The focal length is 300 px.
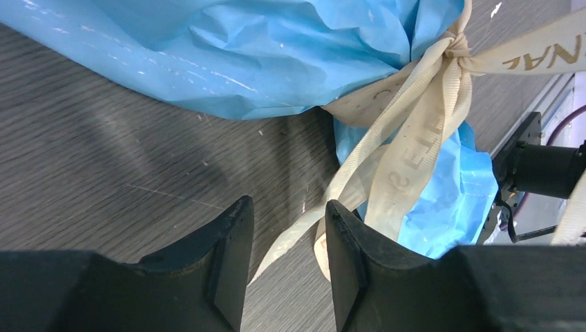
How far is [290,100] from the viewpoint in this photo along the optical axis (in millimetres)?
117

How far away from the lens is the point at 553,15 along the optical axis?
1.403ft

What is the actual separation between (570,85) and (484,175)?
46.7cm

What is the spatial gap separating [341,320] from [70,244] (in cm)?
10.7

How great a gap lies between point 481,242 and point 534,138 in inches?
7.38

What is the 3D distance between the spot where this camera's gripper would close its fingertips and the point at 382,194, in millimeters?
48

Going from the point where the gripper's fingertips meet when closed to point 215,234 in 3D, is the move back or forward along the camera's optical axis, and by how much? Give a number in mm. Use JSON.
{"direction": "back", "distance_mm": 55}

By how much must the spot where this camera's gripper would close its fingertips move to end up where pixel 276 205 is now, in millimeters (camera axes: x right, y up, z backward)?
(-7, -4, -26)

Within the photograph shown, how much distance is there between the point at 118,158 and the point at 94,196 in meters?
0.017

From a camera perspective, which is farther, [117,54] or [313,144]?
[313,144]

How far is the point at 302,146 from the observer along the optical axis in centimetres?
18.1

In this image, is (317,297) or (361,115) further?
(317,297)

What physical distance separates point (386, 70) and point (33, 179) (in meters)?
0.142

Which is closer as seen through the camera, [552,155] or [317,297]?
[317,297]

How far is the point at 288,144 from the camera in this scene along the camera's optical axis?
0.174 meters

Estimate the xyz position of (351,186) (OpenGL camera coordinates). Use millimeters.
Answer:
(30, -9, -154)

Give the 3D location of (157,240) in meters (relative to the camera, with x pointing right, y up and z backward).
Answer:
(-0.063, -0.033, -0.137)

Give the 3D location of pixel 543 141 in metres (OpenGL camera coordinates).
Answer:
(0.398, 0.042, -0.469)

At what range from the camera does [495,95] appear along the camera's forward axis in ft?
1.135

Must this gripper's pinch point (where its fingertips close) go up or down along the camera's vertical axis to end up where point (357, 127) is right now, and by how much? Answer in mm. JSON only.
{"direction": "up", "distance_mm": 39}

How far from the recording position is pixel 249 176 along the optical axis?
16.1 centimetres

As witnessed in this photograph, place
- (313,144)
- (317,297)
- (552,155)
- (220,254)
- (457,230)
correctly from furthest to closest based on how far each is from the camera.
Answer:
1. (552,155)
2. (457,230)
3. (317,297)
4. (313,144)
5. (220,254)

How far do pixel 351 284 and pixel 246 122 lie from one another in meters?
0.102

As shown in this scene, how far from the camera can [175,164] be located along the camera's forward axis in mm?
137

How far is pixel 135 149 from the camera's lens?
0.126m

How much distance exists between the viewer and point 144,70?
10.3cm

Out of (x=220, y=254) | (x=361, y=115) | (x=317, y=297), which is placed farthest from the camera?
(x=317, y=297)
